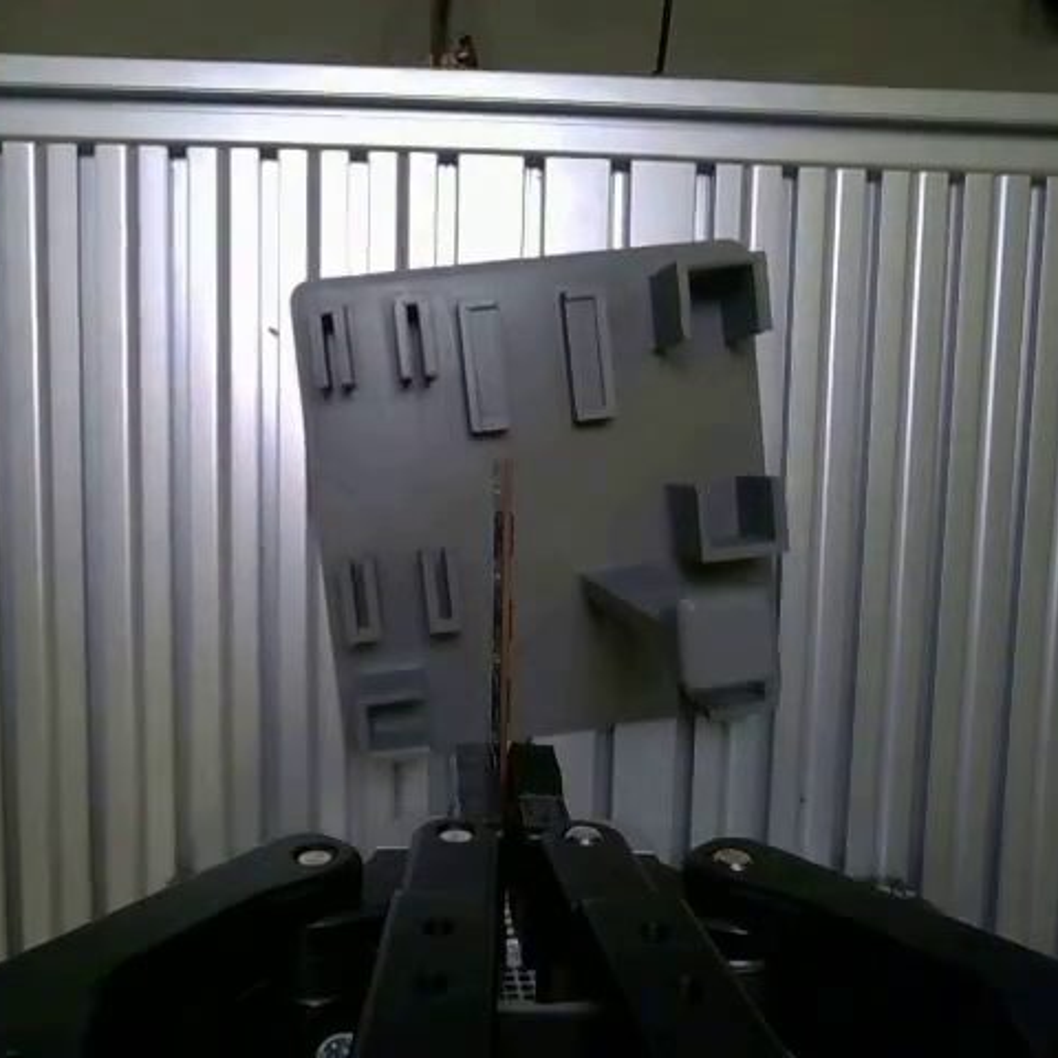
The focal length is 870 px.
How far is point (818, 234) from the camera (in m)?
0.399
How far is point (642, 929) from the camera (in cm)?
9.5
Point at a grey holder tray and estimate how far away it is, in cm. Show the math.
Pixel: (594, 369)
Endpoints: (525, 262), (572, 729)
Size in the image = √((572 − 525)² + (729 − 262)²) = 469 px
Physical size ≈ 21.4 cm
Distance from the camera = focal length × physical size ÷ size in the image = 870 × 21.4 ÷ 469 = 39.7 cm
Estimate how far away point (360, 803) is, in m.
0.408
